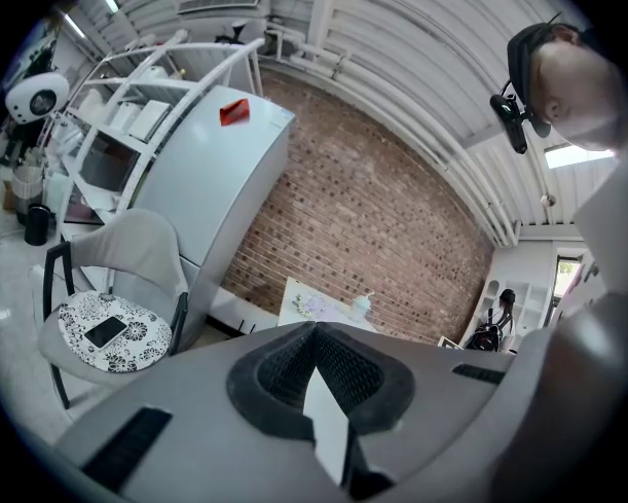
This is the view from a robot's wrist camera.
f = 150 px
Comparing point column 207, row 159 and point column 370, row 189, the smaller distance from the camera belongs to point column 207, row 159.
The range from the camera to point column 275, row 223 is 1.26 m.
Between point column 286, row 127 and point column 275, row 223, the distance is 0.76 m.
Measured point to point, point column 370, row 189 and point column 204, row 291 are 1.57 m apart.
The vector from point column 393, row 162 to point column 383, row 255 has a length of 1.00 m.
The depth at point column 204, row 291 is 0.81 m.
The estimated depth of point column 393, row 162 from the camera is 1.40 m.
